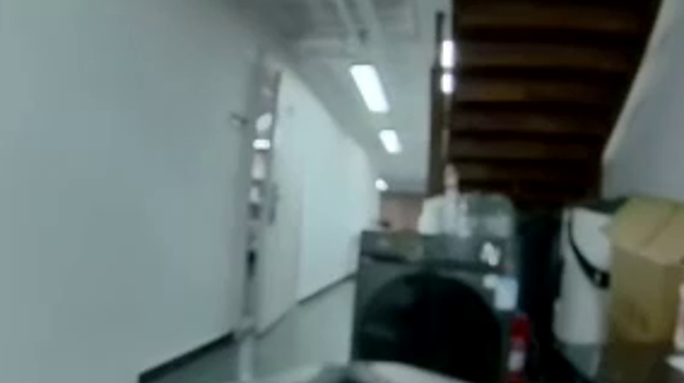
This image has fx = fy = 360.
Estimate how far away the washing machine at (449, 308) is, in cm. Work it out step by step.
True span ≈ 58.8 cm
Edges: (354, 300), (518, 314)
Span in the image = sqrt((518 - 354)^2 + (314 - 300)^2) = 165 px
Distance = focal length * true span / span in the image = 360 * 58.8 / 165 = 128.3 cm
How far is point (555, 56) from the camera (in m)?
2.025
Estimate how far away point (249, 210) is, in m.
2.505
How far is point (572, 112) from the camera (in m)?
2.376
